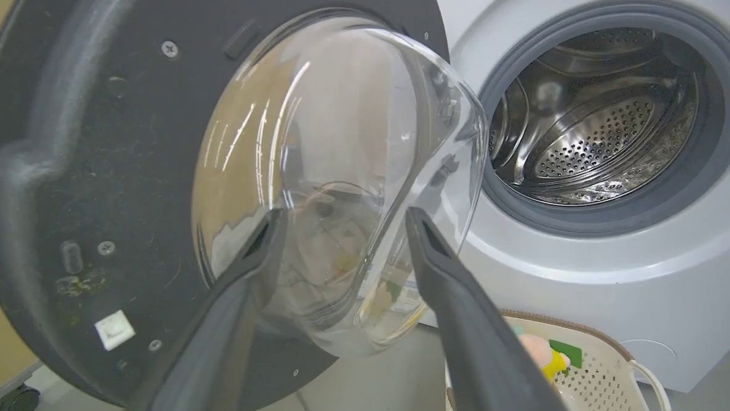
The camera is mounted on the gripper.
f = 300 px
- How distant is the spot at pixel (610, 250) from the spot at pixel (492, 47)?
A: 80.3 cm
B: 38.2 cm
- B
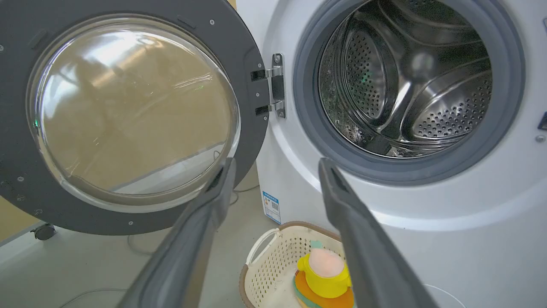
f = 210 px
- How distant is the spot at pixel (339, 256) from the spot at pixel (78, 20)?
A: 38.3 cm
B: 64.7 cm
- B
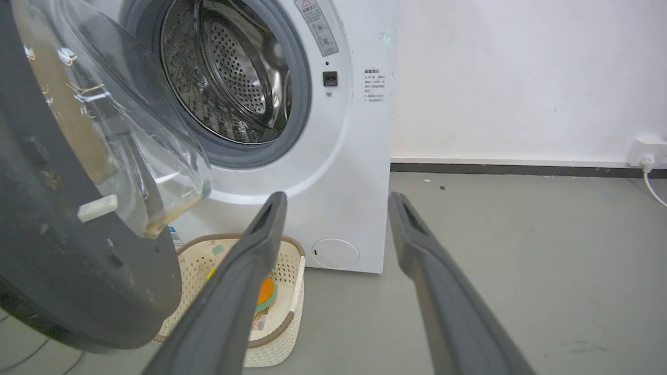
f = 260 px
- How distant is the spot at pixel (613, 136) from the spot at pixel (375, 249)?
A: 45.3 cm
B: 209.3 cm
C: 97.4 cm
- C
